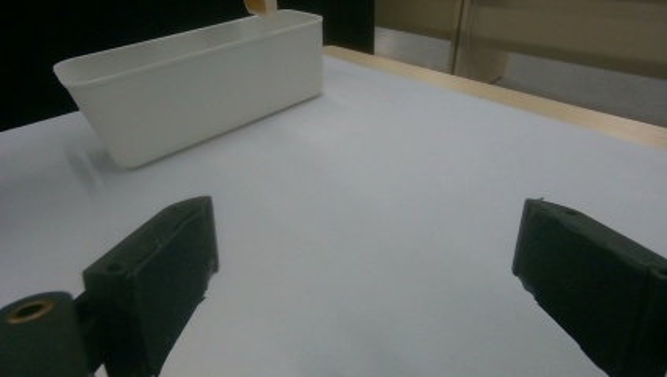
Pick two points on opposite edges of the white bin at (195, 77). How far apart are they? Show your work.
True size ≈ 25.8 cm
Edge pixels: (86, 117), (321, 52)
Apparent size = √((321 − 86)² + (117 − 52)²) = 244 px
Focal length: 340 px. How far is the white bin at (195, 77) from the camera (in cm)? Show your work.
Distance = focal length × true size / apparent size = 340 × 25.8 / 244 = 36.0 cm
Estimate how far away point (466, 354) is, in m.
0.183
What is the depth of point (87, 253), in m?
0.260
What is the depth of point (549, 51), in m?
1.433
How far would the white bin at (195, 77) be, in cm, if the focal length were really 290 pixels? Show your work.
Distance = focal length × true size / apparent size = 290 × 25.8 / 244 = 30.7 cm
